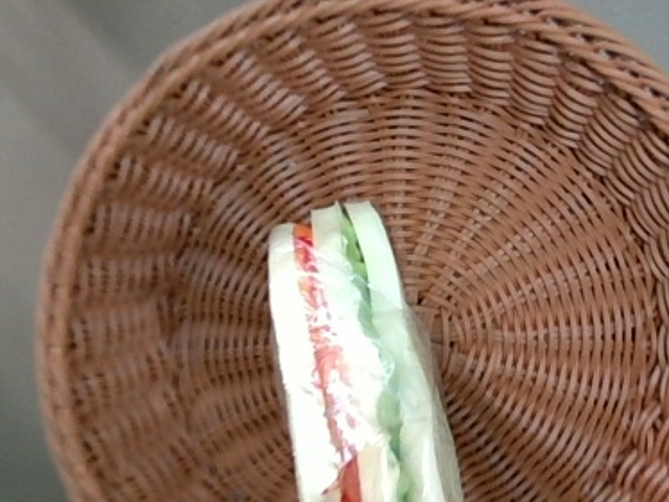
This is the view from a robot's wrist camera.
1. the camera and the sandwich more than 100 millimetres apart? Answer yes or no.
yes
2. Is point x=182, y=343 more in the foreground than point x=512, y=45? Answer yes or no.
no
